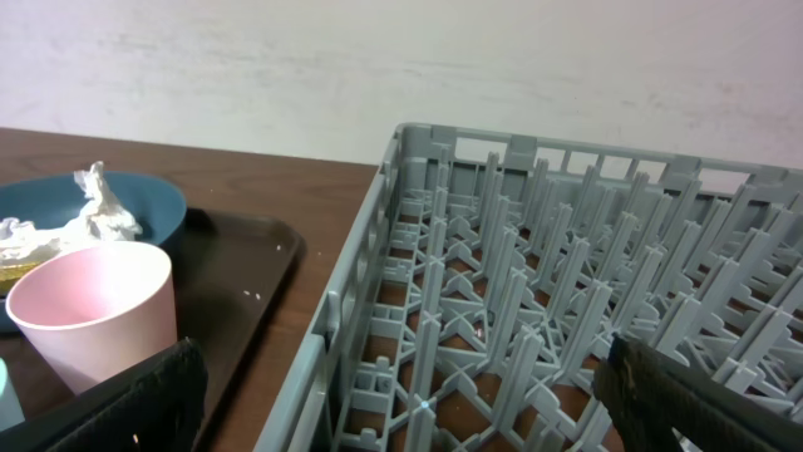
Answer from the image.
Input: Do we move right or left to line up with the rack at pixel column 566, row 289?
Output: Right
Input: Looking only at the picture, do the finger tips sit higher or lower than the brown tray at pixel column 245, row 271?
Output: Lower
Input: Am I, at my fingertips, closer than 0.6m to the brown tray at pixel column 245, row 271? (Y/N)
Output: Y
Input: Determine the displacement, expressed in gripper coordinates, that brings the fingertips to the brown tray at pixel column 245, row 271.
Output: Left 14.4cm, then down 12.6cm, then forward 25.3cm
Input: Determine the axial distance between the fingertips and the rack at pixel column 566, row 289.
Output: Roughly 19.9cm
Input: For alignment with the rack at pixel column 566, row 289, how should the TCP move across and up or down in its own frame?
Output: Right 13.2cm, then down 10.9cm
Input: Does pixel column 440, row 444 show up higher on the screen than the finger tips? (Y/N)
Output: N
